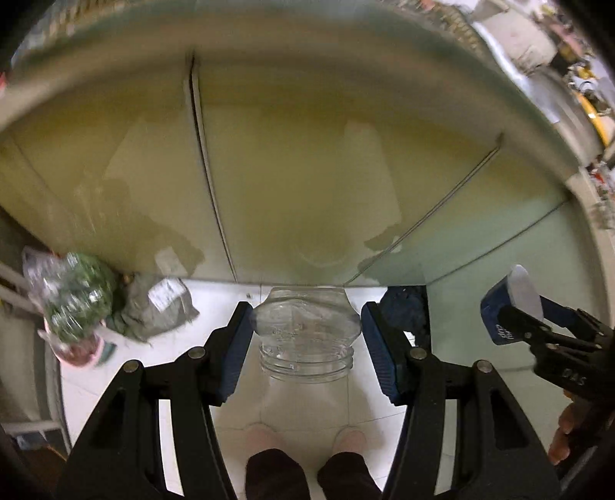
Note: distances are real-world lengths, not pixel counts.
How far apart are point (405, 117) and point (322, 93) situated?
0.275 ft

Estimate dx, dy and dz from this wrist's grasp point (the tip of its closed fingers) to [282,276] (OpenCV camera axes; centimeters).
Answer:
(-7.1, 4.6, 53.2)

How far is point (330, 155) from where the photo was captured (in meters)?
0.243

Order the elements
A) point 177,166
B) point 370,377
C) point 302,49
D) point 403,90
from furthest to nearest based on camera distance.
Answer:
1. point 370,377
2. point 177,166
3. point 403,90
4. point 302,49

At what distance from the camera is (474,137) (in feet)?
0.643

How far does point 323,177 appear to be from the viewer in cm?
27.9

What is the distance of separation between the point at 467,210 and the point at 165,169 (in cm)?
46.6

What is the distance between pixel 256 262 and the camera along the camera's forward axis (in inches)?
21.74

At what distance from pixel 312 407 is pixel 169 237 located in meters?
0.599

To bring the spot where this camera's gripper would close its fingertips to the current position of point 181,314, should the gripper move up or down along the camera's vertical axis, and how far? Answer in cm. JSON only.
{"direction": "down", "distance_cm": 16.4}

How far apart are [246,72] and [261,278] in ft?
1.906

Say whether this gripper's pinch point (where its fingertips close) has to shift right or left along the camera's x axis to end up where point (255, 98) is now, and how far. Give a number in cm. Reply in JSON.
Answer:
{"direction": "left", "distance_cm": 4.5}

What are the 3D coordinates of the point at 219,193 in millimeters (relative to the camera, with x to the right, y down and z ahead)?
(-120, -74, 299)

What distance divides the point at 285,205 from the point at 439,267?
527mm

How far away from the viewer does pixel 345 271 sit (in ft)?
2.073

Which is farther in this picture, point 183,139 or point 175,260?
point 175,260

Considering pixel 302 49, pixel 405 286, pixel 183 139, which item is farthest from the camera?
pixel 405 286

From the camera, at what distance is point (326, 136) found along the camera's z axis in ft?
0.713

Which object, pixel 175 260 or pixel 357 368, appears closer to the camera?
pixel 175 260

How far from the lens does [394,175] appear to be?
272 mm

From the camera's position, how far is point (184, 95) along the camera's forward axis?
0.511 feet

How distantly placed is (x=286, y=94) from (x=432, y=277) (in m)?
0.730

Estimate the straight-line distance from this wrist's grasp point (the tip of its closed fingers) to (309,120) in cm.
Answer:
16.8

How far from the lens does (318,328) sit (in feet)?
0.398

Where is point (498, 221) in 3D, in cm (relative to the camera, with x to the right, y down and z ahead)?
(39.5, -5.5, 36.9)

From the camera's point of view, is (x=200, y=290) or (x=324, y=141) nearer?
(x=324, y=141)

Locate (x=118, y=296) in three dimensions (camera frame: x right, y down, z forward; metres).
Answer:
(-0.586, 0.150, 0.547)
